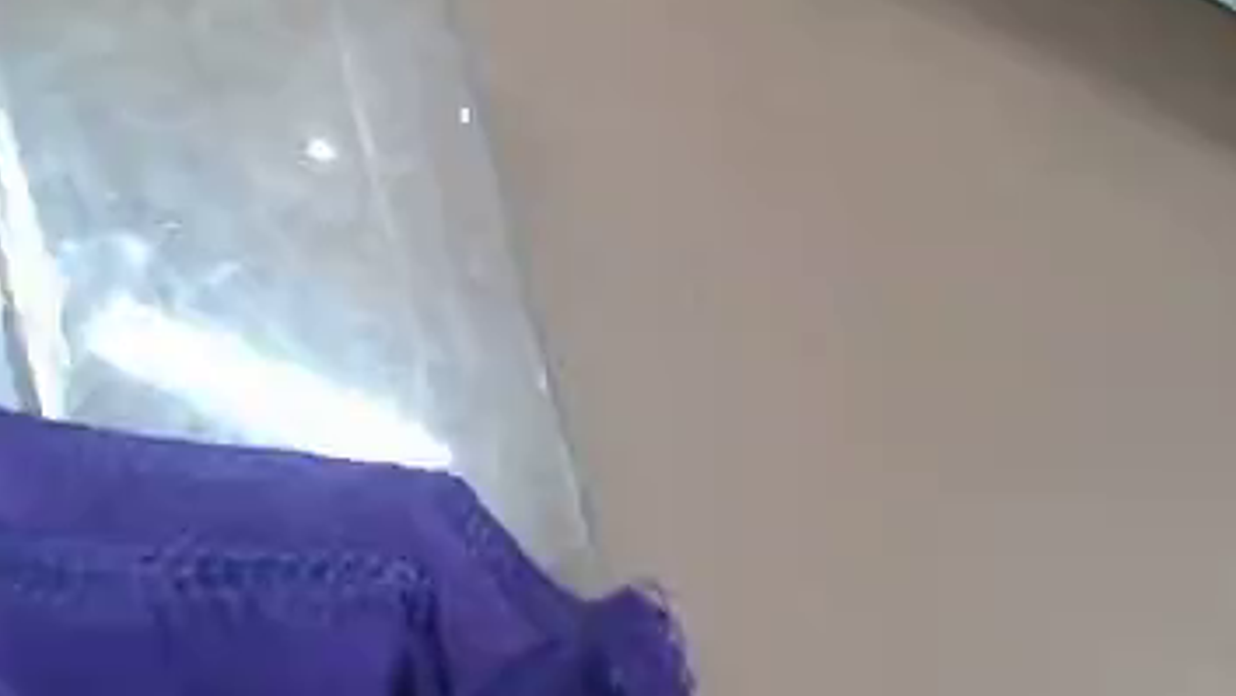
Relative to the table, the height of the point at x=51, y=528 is 0.142 meters.
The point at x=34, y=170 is 0.141 meters above the table.
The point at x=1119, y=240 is 0.000 meters above the table.
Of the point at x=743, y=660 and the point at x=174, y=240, the point at x=743, y=660 is lower.
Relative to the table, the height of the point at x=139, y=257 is 0.141 meters.
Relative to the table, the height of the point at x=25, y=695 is 0.135 meters.
